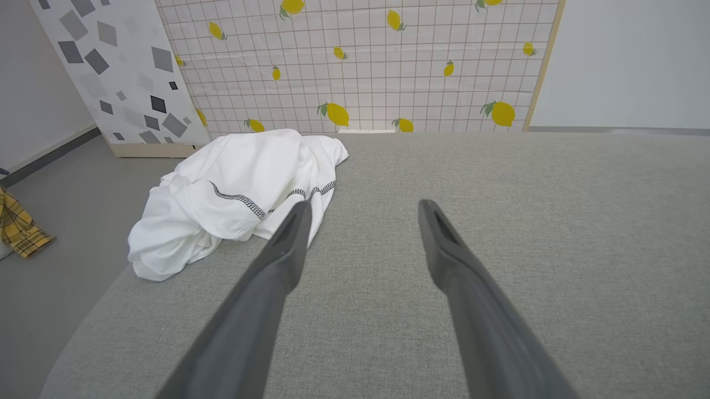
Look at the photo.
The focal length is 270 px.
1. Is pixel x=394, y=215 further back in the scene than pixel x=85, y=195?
no
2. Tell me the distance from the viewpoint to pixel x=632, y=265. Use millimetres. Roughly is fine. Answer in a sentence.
The distance between the lens and pixel x=632, y=265 is 241 mm.
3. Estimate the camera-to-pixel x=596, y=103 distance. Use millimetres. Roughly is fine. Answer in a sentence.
From where the picture was taken, pixel x=596, y=103 is about 1028 mm away.
